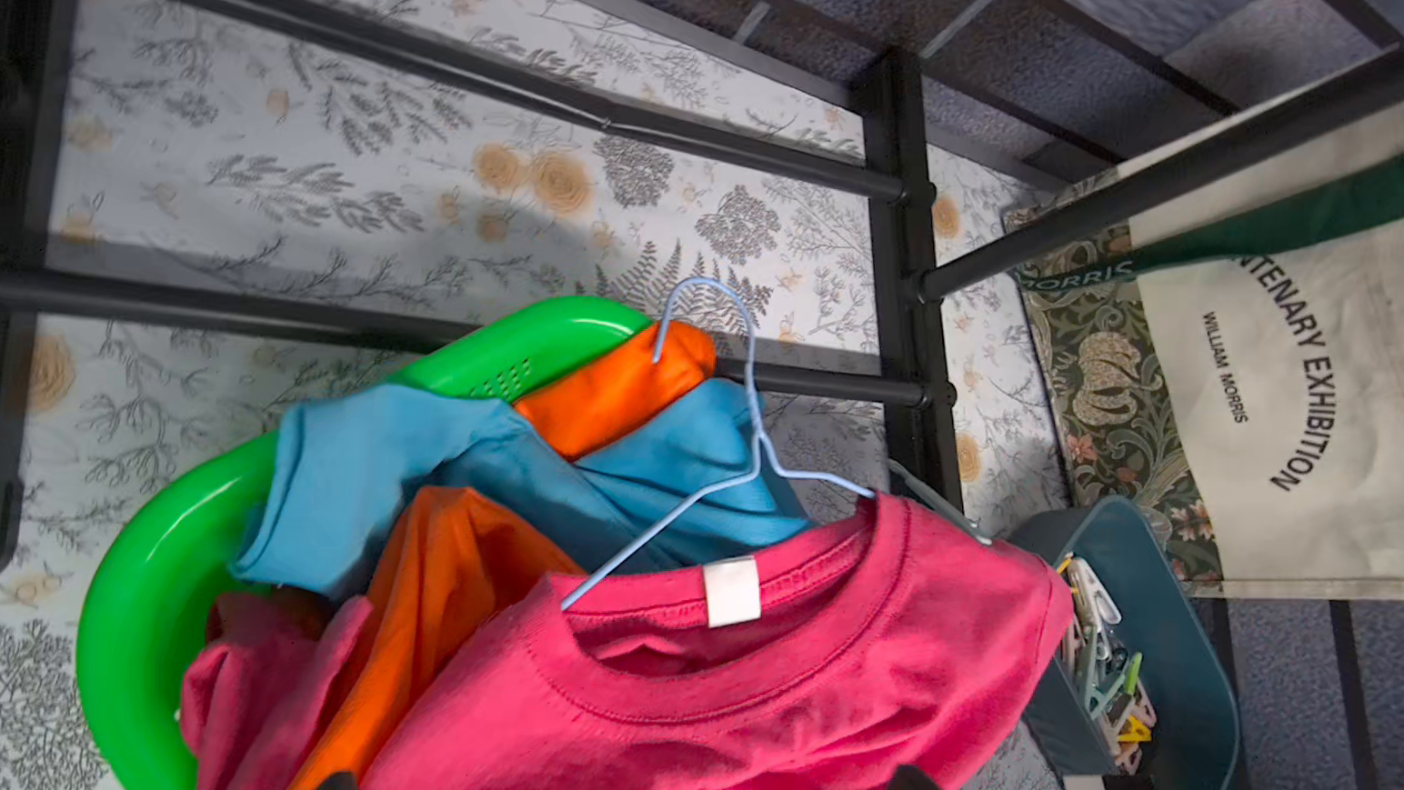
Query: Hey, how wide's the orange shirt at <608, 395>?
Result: ~3.9 cm
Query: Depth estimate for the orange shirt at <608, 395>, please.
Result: ~30.9 cm
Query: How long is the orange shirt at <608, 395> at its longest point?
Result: ~10.0 cm
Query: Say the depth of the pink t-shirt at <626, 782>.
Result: ~23.5 cm
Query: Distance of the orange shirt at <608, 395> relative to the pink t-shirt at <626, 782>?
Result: ~16.3 cm
